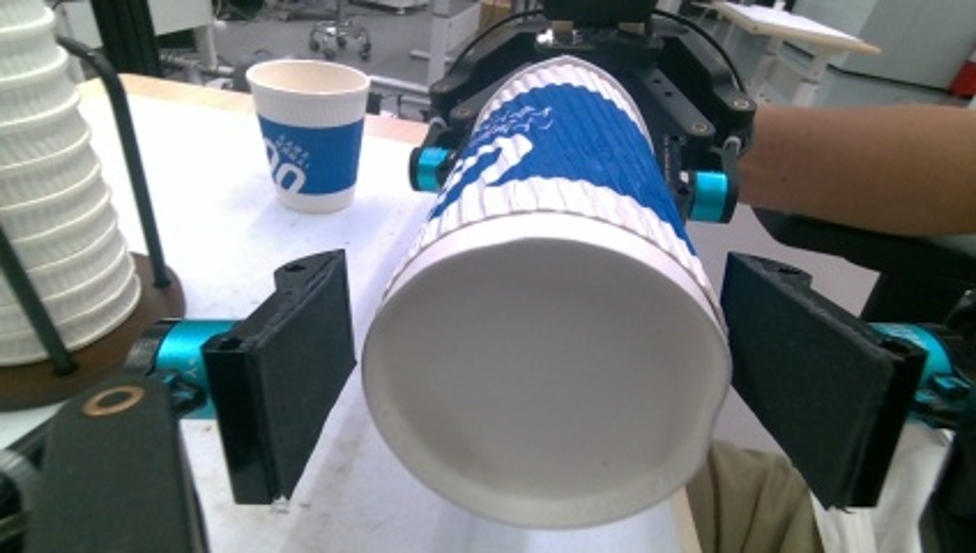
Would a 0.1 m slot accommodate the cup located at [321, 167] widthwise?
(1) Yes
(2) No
1
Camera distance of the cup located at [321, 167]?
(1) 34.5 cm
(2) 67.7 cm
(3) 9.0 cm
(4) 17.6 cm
1
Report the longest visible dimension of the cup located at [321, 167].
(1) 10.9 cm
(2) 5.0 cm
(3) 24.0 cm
1
